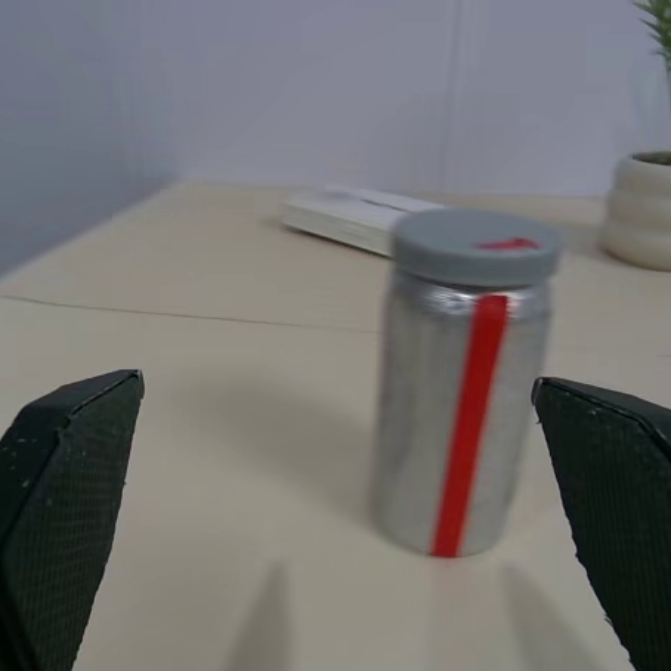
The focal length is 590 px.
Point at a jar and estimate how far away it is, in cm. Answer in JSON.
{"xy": [458, 427], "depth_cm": 19.1}
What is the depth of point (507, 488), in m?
0.206
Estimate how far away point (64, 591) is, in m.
0.069
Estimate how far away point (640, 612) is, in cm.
7.2
